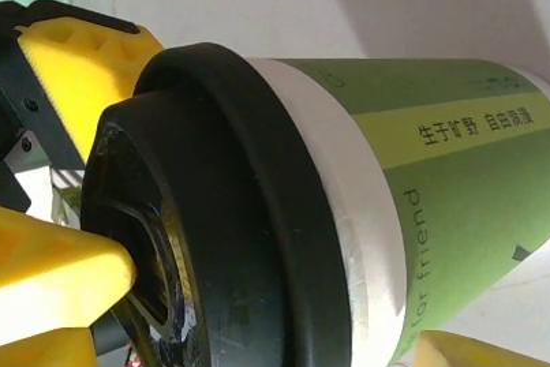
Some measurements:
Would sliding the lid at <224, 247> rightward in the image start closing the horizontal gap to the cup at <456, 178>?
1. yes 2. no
1
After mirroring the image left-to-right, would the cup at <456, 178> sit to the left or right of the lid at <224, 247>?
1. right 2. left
2
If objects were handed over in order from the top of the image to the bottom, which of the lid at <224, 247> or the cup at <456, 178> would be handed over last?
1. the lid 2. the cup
1
